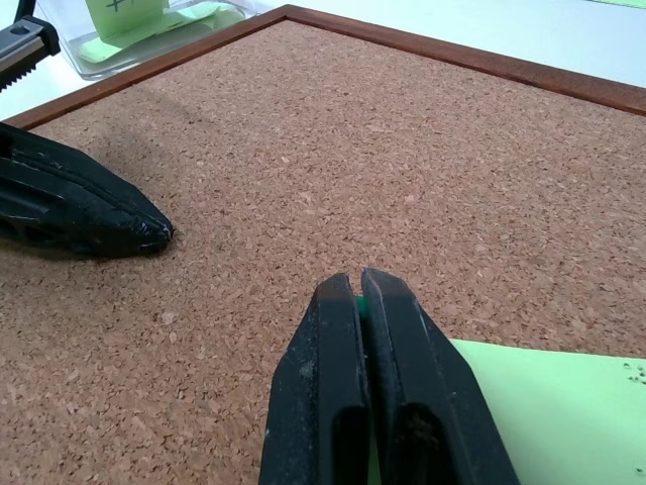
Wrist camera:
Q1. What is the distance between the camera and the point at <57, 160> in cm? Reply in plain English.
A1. The camera's distance to the point at <57, 160> comes out to 12.4 cm.

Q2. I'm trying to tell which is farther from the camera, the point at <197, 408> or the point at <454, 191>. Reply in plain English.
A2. In this photo, of the point at <197, 408> and the point at <454, 191>, the more distant one is the point at <454, 191>.

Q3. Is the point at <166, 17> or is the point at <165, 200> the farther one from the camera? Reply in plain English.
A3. Given the point at <166, 17> and the point at <165, 200>, the farther one from the lens is the point at <166, 17>.

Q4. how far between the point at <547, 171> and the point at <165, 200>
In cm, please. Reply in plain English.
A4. The distance from the point at <547, 171> to the point at <165, 200> is 13.8 cm.

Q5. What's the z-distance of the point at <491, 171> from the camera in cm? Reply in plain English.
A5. The z-distance from the camera to the point at <491, 171> is 14.1 cm.

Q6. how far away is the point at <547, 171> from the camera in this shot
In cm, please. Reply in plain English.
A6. The camera depth at the point at <547, 171> is 13.8 cm.

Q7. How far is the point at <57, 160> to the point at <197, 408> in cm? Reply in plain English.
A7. The straight-line distance between the point at <57, 160> and the point at <197, 408> is 9.0 cm.

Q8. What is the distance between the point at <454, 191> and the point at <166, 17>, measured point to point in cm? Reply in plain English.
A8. Taking depth into account, the point at <454, 191> and the point at <166, 17> are 28.4 cm apart.

